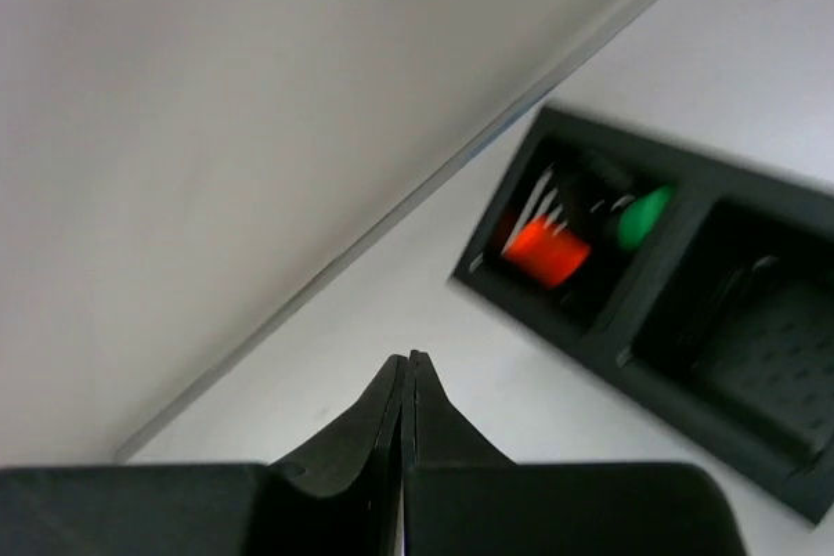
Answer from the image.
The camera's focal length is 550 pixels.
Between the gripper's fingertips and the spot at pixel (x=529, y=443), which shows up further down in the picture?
the spot at pixel (x=529, y=443)
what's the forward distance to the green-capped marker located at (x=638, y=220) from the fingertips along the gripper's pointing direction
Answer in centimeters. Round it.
11
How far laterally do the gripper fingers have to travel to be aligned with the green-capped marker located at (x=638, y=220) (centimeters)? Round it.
right: 10
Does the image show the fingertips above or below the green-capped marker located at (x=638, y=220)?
below
